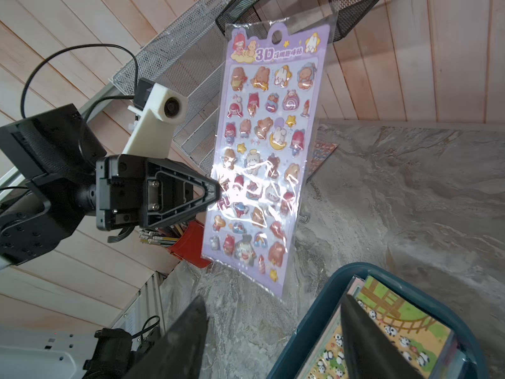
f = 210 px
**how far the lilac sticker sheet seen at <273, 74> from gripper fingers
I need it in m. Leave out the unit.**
0.186

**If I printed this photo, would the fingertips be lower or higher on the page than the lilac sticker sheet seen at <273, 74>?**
lower

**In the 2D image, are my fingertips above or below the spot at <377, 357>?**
above

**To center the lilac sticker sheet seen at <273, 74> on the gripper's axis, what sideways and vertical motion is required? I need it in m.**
left by 0.003, then up by 0.087

